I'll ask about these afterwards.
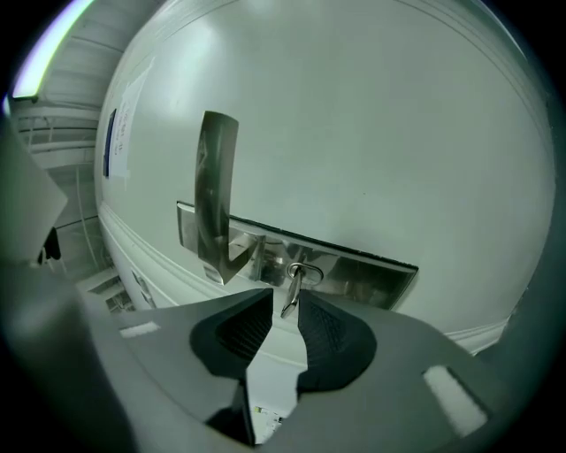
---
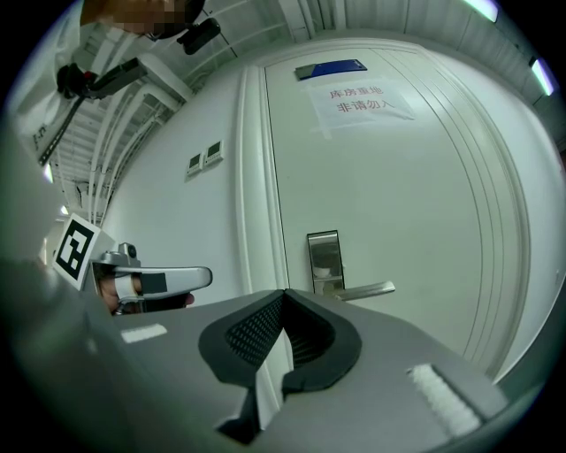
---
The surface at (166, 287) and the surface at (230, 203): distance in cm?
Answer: Around 31.6 centimetres.
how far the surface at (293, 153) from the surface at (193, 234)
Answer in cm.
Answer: Around 43.0 centimetres.
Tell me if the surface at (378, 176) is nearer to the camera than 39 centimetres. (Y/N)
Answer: Y.
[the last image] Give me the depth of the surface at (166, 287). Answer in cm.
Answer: Around 9.5 centimetres.
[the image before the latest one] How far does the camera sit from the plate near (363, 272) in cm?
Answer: Around 12.1 centimetres.
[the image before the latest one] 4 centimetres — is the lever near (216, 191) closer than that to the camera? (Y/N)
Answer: N.
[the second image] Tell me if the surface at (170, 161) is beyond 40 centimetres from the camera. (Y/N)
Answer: Y.
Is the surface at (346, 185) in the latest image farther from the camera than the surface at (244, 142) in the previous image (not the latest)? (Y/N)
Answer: Y.
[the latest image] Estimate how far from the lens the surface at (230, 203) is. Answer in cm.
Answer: Around 38.1 centimetres.
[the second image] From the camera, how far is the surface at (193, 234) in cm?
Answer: Around 42.8 centimetres.
